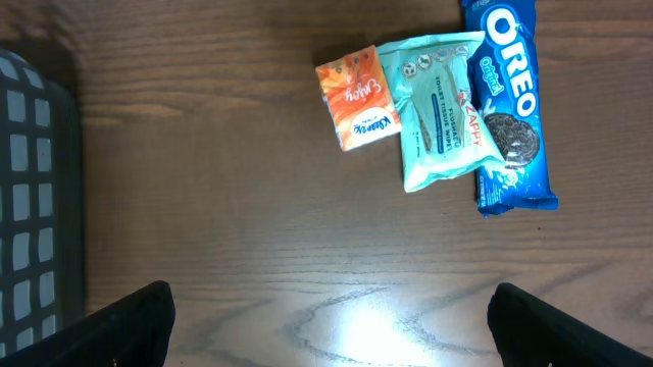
- How far laterally do the gripper fingers have to travel to be aligned with the blue Oreo pack at (513, 185)?
a) left by 15 centimeters
b) right by 15 centimeters
- b
- My fingers vs the orange packet at (357, 96): how far apart, left to right?
a) right by 2 centimeters
b) left by 2 centimeters
- a
- Is the teal pack at (447, 142) on the gripper's line, within 4 centimeters?
a) No
b) Yes
- a
